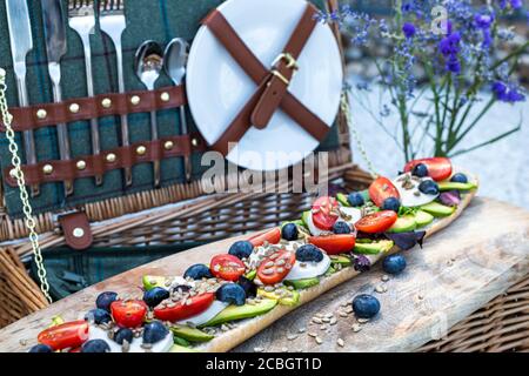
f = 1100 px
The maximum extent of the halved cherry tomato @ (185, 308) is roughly 3.6 centimetres.
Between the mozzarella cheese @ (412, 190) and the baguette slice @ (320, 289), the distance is 13.8 centimetres.
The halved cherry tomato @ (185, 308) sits 64.6 centimetres from the camera.
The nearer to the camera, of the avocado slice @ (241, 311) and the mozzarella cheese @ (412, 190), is the avocado slice.
